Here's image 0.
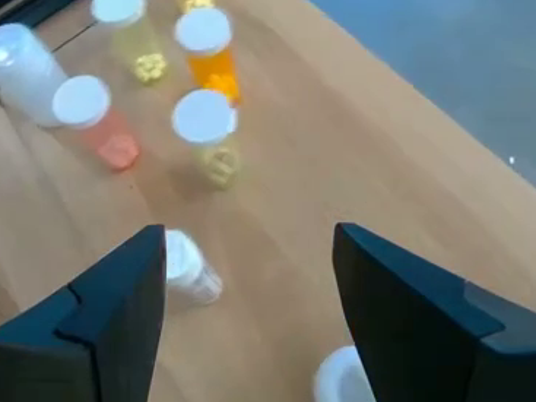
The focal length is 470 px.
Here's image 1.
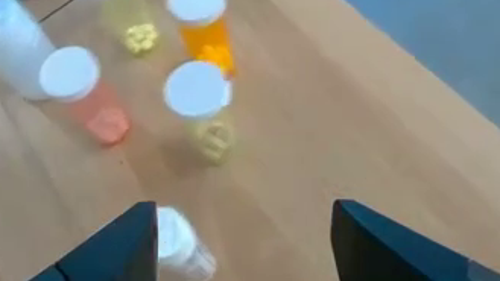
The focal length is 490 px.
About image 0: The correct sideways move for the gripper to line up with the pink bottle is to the left.
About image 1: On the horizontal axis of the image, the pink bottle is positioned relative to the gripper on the left.
